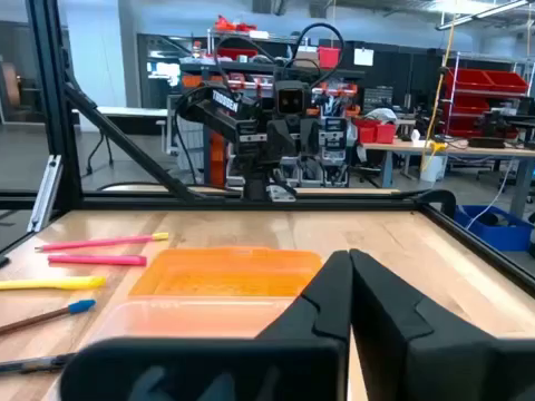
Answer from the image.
Moving sideways at a steady speed, the blue cap at (84, 304) would exit the picture quickest by heading which way, left or right?
left
Is a rightward sweep from the image centre the one that risks meeting the blue cap at (84, 304)?
no
